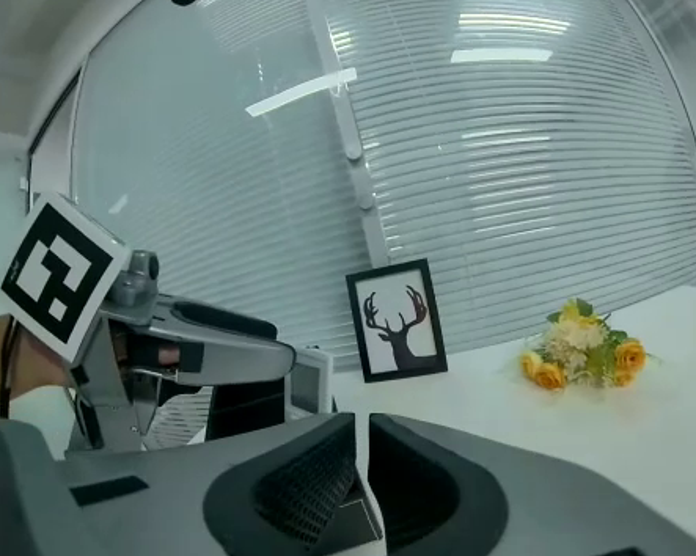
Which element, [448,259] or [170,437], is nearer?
[448,259]

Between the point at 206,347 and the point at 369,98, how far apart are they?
52.1cm

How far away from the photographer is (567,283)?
0.381 metres

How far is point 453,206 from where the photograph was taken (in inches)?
16.57

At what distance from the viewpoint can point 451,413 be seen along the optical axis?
0.270 metres

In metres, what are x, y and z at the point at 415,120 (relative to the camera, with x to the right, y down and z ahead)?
(0.128, -0.313, 0.418)

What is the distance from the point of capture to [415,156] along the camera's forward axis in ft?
1.395

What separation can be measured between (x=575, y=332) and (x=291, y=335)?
51.5 cm

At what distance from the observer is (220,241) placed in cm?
52.4

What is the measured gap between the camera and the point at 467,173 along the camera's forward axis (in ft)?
1.343

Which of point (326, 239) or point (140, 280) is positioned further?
point (326, 239)

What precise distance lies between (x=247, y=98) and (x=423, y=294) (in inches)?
23.35

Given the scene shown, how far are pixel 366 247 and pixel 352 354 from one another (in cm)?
22.4

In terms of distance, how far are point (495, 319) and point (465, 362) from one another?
11.0 cm

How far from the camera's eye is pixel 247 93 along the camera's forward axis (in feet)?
1.570

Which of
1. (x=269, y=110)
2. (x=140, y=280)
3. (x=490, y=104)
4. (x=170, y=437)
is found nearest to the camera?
(x=140, y=280)

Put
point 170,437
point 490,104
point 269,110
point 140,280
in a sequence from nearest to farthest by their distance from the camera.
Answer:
point 140,280
point 490,104
point 269,110
point 170,437

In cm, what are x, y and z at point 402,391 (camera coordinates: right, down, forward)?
(8.9, 18.5, 35.3)

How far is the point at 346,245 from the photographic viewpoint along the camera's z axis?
473mm

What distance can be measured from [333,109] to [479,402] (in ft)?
1.942

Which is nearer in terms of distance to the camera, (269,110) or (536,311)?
(536,311)

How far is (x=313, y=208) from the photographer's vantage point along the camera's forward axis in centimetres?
47.8

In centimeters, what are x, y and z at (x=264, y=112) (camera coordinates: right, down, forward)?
(-19.0, -37.8, 47.7)
